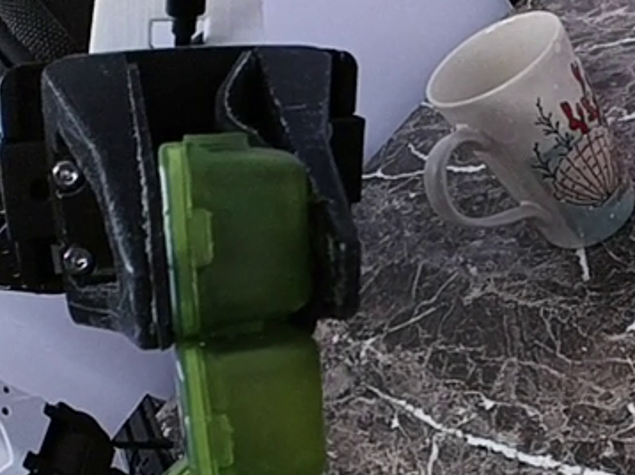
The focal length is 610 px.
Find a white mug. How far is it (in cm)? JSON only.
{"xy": [538, 116], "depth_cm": 31.6}
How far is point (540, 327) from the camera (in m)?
0.379
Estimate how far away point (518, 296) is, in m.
0.406
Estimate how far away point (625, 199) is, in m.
0.376
